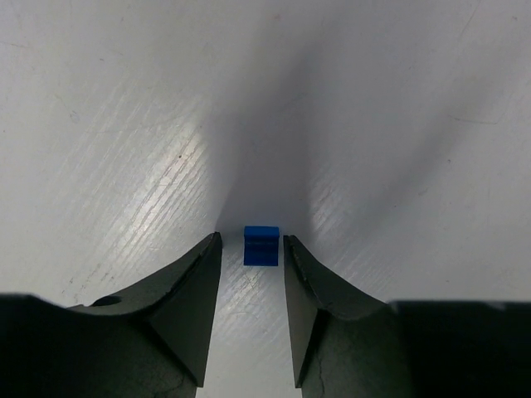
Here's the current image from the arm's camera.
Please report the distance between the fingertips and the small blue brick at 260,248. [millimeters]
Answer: The fingertips are 6 mm from the small blue brick at 260,248.
